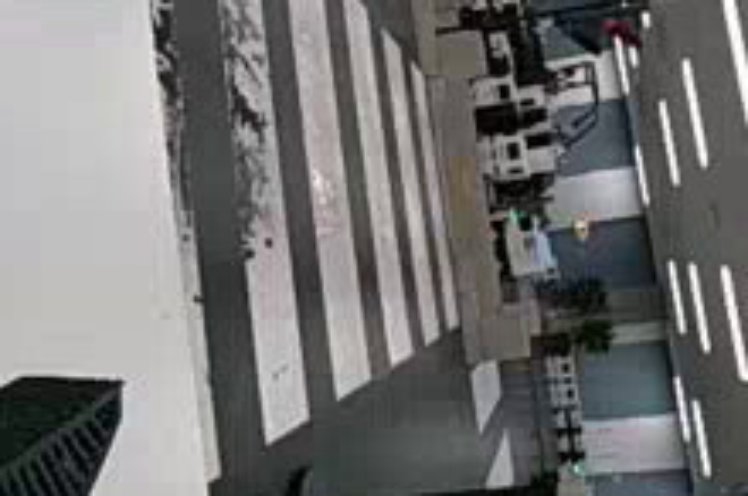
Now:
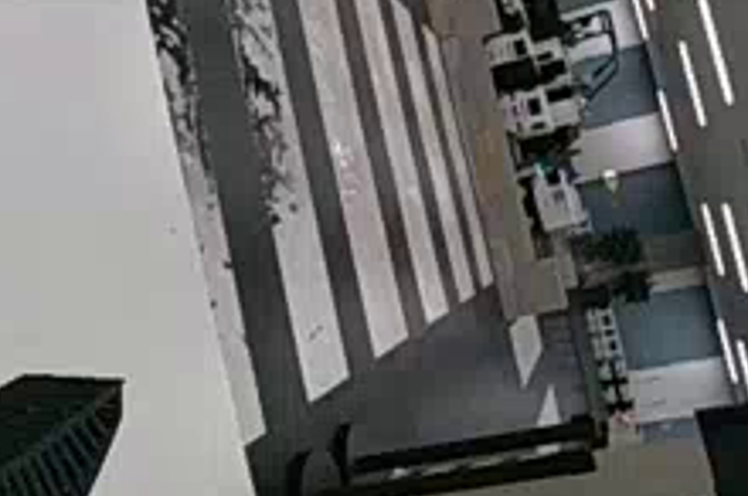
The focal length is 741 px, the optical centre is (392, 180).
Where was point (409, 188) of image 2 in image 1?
[384, 227]
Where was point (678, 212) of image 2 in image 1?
[644, 265]
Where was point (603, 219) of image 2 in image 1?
[570, 267]
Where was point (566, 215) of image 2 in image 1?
[534, 262]
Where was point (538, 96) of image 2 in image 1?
[518, 141]
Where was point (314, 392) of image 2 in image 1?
[273, 434]
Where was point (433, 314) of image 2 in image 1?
[397, 356]
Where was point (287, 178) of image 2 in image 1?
[265, 212]
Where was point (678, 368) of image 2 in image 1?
[632, 422]
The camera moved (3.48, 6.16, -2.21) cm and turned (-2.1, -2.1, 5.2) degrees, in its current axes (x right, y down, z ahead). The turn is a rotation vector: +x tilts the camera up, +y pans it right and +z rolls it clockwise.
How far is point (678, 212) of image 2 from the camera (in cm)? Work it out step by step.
Match in image 1: (644, 265)
Lens distortion: small
Without the rotation = (644, 265) rotated by (2.1, 2.1, -5.2) degrees = (679, 214)
Parallax in y = 214 - 212 = 2 px, too small to triangulate
Depth ≈ 1261.4 cm
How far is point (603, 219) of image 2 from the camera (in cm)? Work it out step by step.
Match in image 1: (570, 267)
Lens distortion: small
Without the rotation = (570, 267) rotated by (2.1, 2.1, -5.2) degrees = (604, 223)
Parallax in y = 223 - 219 = 4 px, too small to triangulate
Depth ≈ 1294.5 cm
